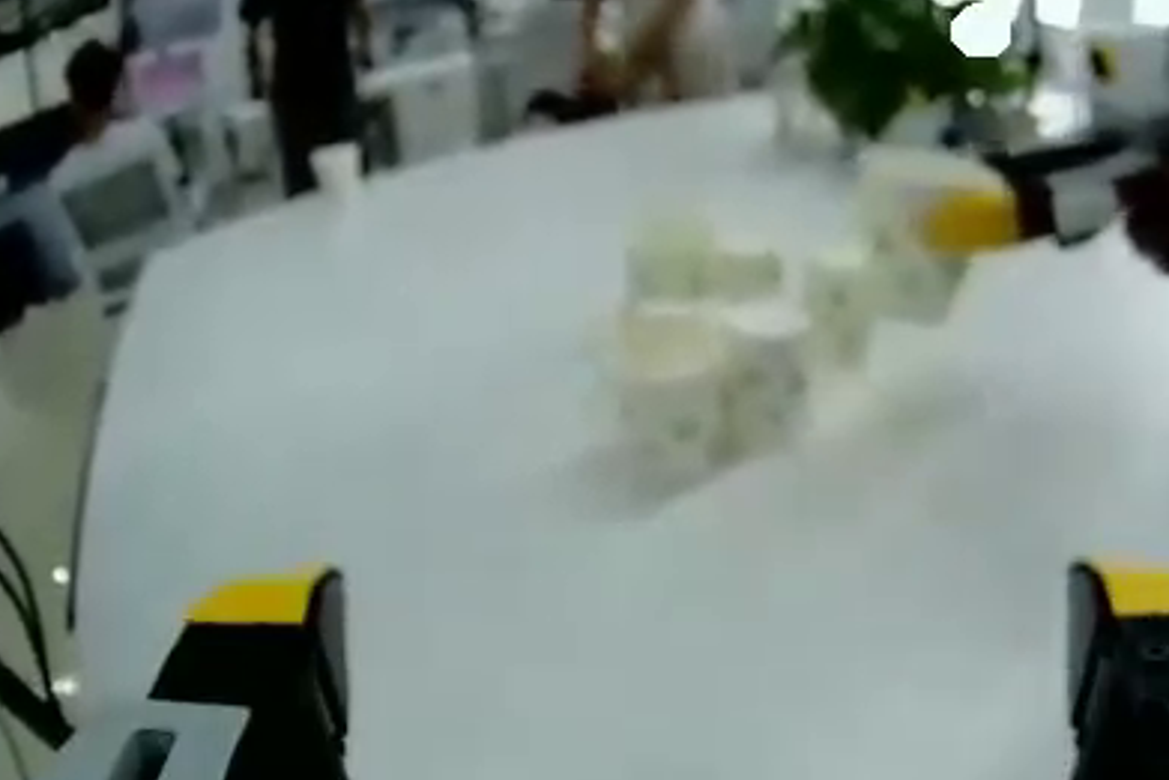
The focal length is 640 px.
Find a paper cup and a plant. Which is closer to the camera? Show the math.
Paper cup: pixel (766, 390), depth ≈ 37.5 cm
Plant: pixel (874, 40), depth ≈ 81.1 cm
Compare the depths: 37.5 < 81.1
Closer to the camera: paper cup
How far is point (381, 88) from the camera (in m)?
2.635
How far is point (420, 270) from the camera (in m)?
0.664
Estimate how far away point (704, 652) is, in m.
0.262
